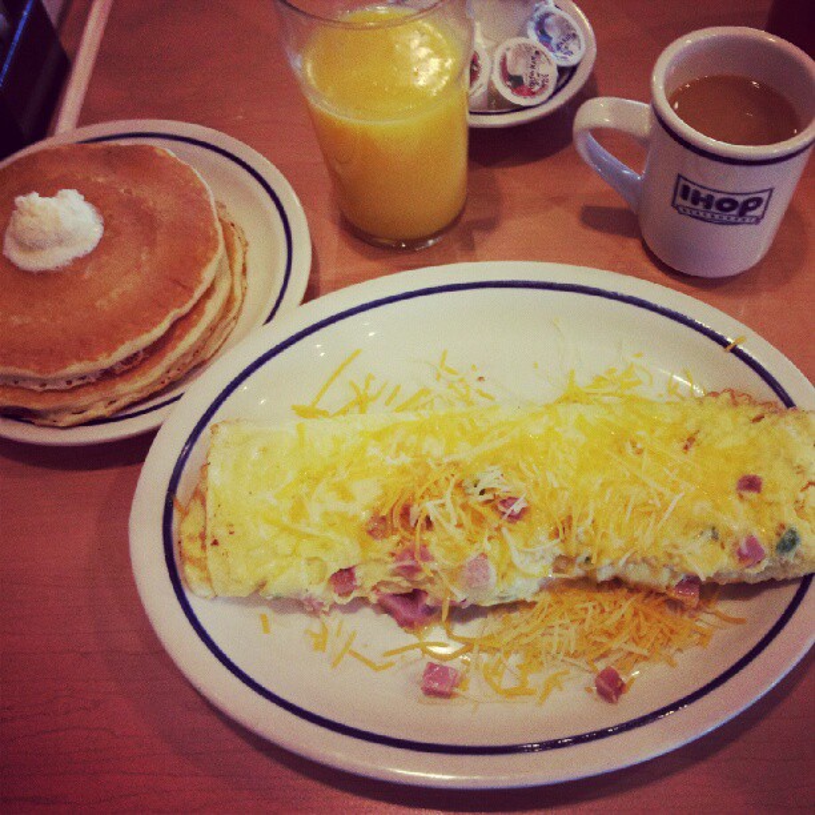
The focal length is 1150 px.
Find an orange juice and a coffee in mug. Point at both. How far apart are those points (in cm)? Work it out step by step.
Orange juice: pixel (390, 121), depth ≈ 52.6 cm
Coffee in mug: pixel (735, 109), depth ≈ 53.7 cm
Difference across the image ≈ 16.1 cm
Depth difference = 53.7 - 52.6 = 1.1 cm
Distance = sqrt(difference across the image^2 + depth difference^2) = sqrt(16.1^2 + 1.1^2) = 16.1 cm
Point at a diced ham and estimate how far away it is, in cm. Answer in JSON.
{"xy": [408, 607], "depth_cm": 47.5}
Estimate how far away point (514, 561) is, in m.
0.449
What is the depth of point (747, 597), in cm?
46.0
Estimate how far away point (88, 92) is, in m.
0.687
